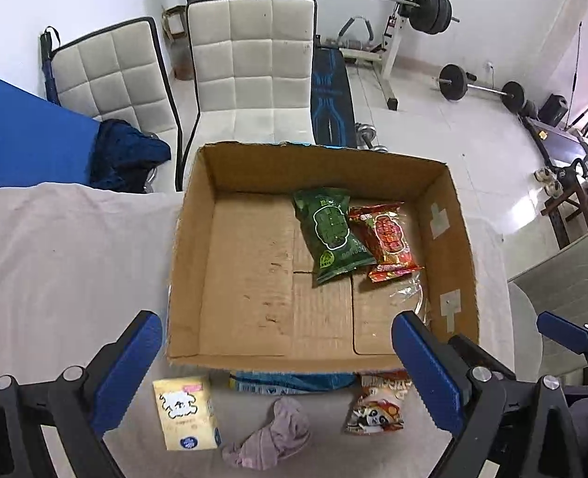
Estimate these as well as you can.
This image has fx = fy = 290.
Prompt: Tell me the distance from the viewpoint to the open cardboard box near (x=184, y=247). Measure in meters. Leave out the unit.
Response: 0.293

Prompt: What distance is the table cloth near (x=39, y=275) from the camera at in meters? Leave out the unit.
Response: 0.330

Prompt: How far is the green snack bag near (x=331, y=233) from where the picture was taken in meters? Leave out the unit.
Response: 0.366

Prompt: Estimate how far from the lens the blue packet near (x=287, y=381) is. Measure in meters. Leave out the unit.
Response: 0.315

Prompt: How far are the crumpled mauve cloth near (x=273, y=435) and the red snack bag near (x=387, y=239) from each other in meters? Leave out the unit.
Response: 0.284

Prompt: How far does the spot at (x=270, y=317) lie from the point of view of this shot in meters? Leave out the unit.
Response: 0.352

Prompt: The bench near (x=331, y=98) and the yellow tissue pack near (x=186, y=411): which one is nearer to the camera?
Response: yellow tissue pack

